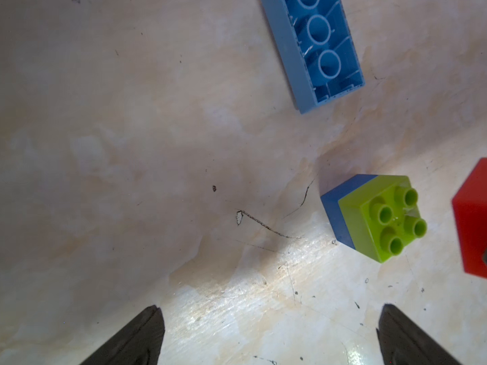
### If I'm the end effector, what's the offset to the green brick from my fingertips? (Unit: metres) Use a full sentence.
The fingertips will meet the green brick after a gripper-frame move of 0.056 m right, 0.026 m up and 0.028 m forward.

